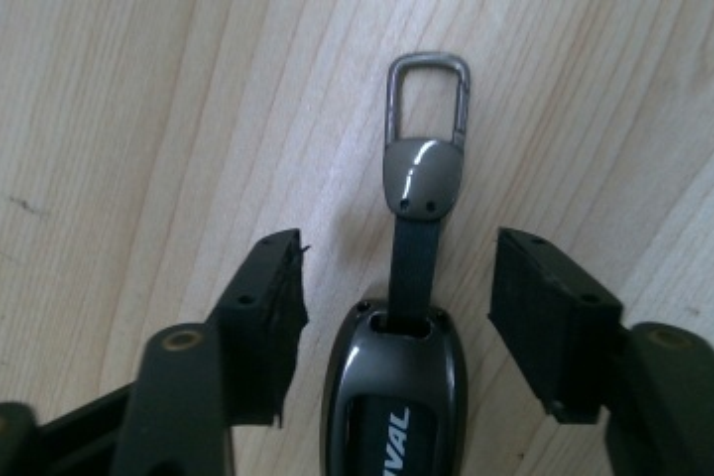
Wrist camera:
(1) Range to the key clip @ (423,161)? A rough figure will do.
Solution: 11 centimetres
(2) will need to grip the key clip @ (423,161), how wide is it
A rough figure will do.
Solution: 2 centimetres
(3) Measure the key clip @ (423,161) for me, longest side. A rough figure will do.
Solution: 4 centimetres
